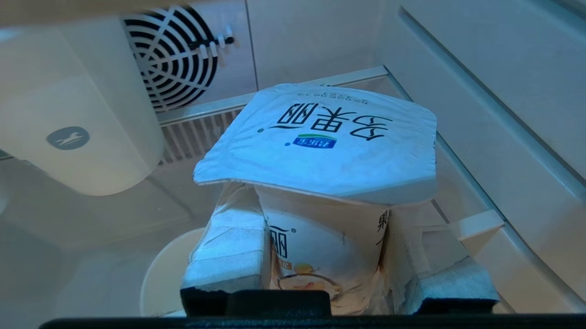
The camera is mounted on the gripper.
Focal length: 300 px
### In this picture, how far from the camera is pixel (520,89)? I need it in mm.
About 221 mm

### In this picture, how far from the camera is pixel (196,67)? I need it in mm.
About 388 mm

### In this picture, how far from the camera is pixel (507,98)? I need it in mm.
About 234 mm

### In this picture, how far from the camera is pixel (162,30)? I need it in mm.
About 323 mm

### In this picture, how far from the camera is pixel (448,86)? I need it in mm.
About 303 mm

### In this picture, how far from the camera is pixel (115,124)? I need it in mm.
About 245 mm

